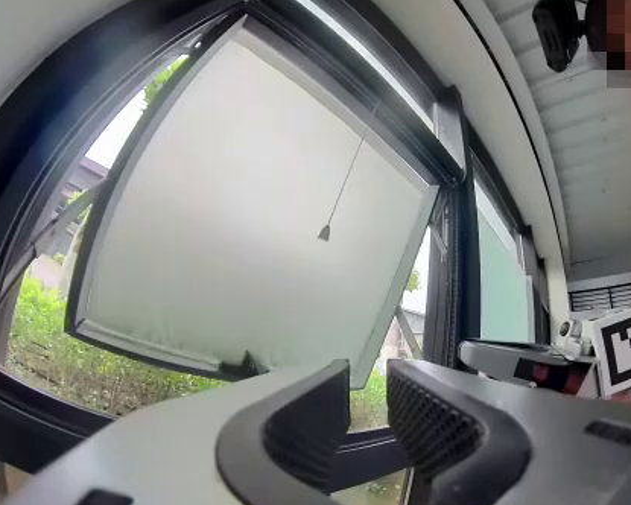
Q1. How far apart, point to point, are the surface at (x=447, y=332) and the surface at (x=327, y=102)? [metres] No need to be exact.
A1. 0.70 m.

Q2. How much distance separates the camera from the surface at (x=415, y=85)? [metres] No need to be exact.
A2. 0.94 m.

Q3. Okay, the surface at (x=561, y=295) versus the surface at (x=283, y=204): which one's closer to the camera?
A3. The surface at (x=283, y=204).

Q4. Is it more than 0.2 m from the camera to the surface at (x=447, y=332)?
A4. Yep.

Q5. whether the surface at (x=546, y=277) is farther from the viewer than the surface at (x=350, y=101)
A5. Yep.

